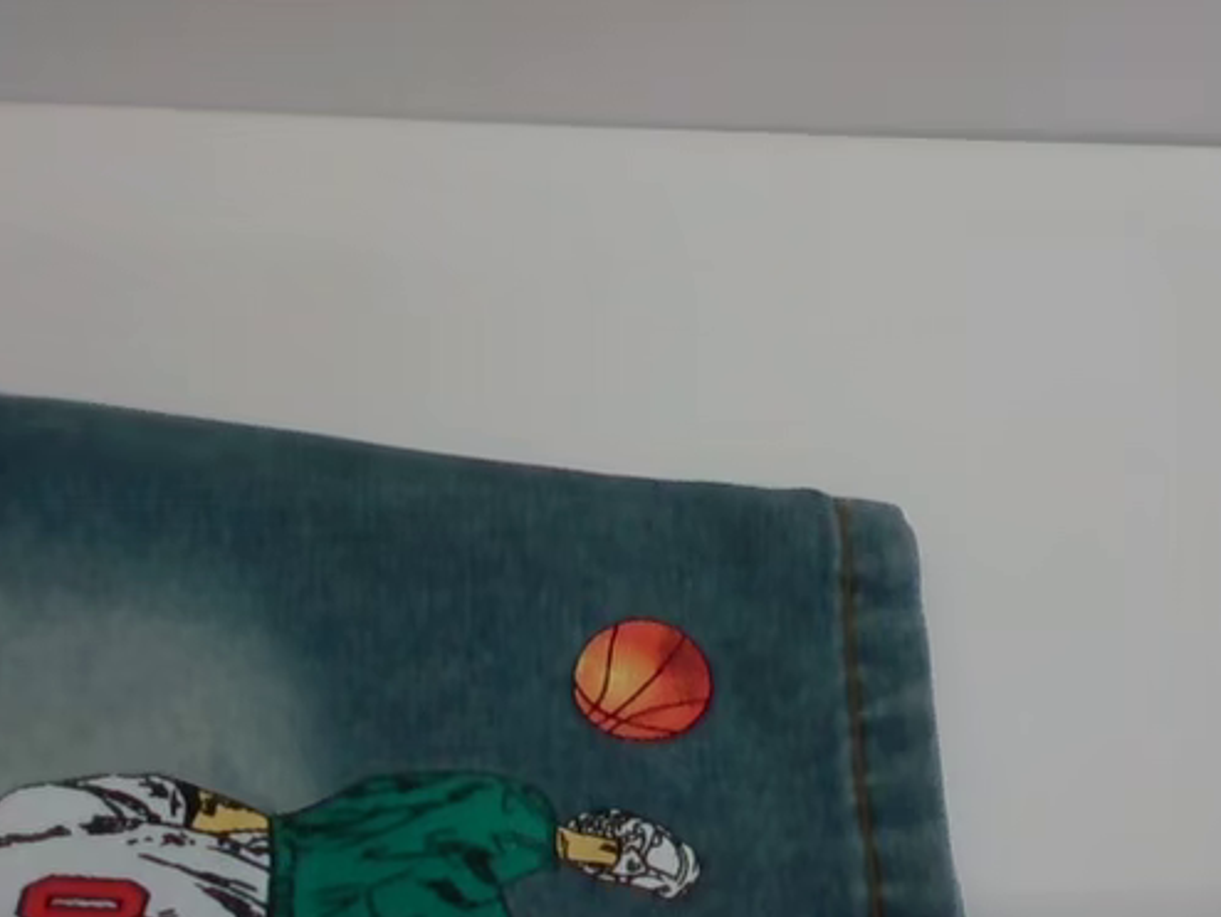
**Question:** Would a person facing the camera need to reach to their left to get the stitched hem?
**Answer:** yes

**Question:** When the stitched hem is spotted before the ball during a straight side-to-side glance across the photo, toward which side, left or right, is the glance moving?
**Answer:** left

